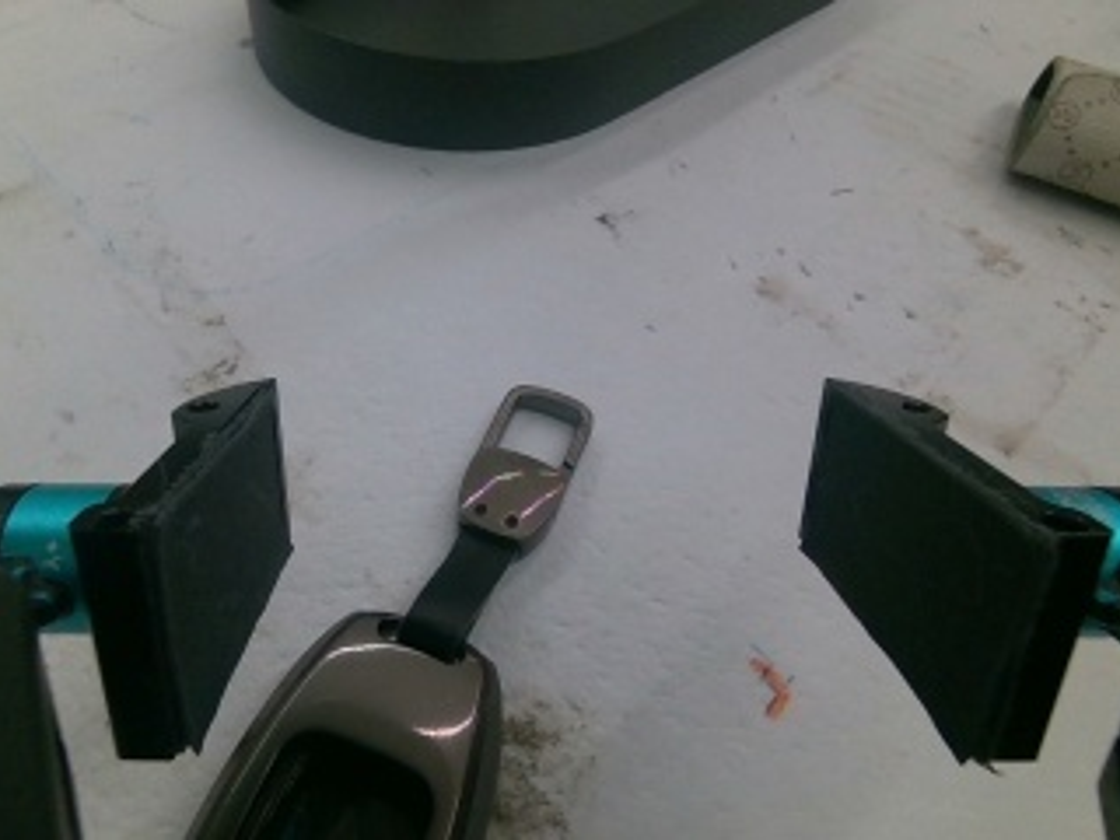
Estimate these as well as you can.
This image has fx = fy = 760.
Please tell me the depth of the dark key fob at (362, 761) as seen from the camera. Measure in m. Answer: 0.125 m
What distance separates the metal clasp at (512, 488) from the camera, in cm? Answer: 16.1 cm
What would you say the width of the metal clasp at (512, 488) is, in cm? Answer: 2.0 cm
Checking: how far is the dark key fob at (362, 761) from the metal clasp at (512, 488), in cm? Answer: 6.1 cm
